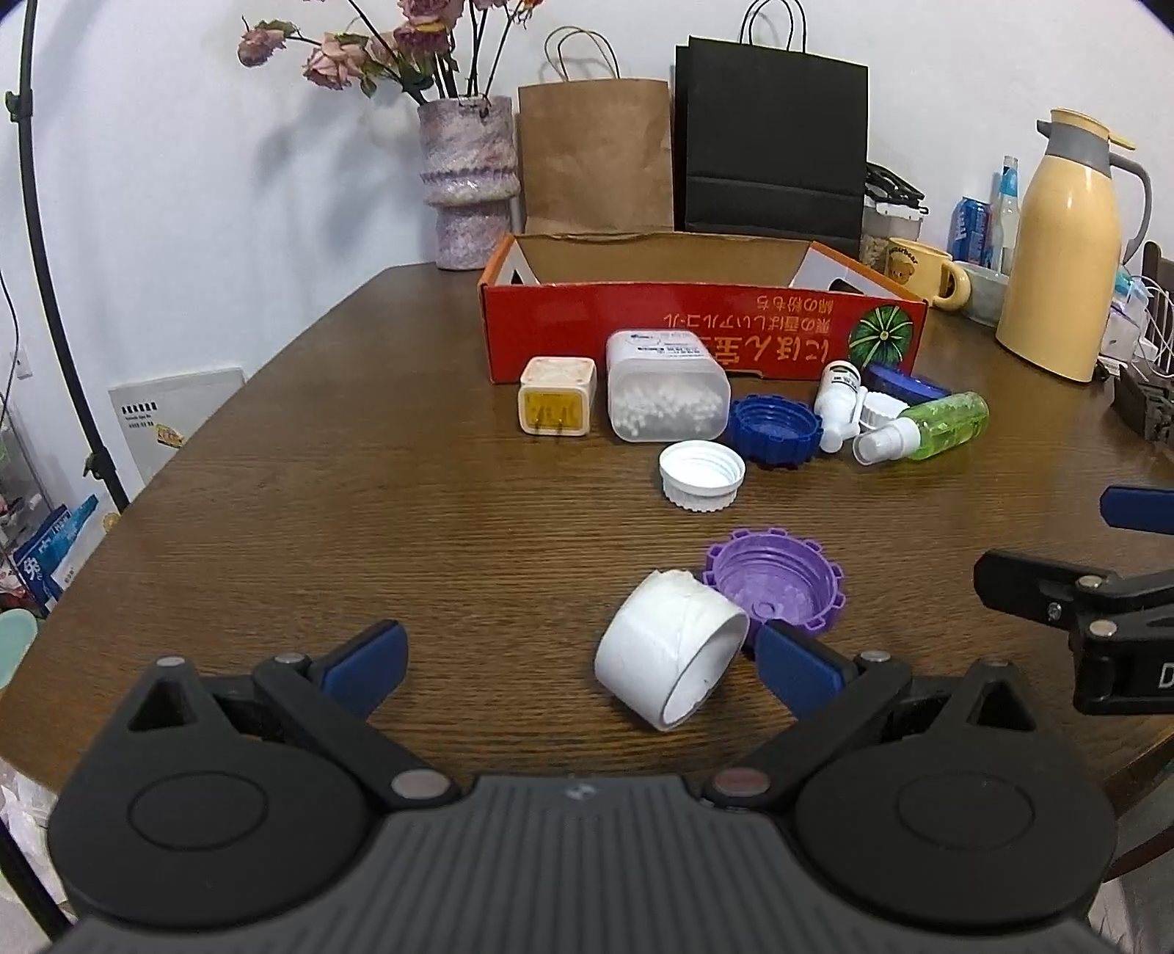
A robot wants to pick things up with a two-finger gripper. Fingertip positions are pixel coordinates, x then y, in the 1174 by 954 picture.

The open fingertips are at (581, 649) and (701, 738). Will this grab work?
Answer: Yes

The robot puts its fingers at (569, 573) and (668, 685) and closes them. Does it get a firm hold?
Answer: No

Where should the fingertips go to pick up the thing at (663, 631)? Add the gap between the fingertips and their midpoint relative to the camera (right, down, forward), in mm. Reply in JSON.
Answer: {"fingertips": [[540, 674], [793, 660]], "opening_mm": 83, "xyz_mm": [28, 57, 166]}

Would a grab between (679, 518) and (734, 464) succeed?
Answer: Yes

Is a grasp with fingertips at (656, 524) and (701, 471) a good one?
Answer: No

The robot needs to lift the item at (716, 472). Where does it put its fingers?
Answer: [[638, 478], [762, 494]]

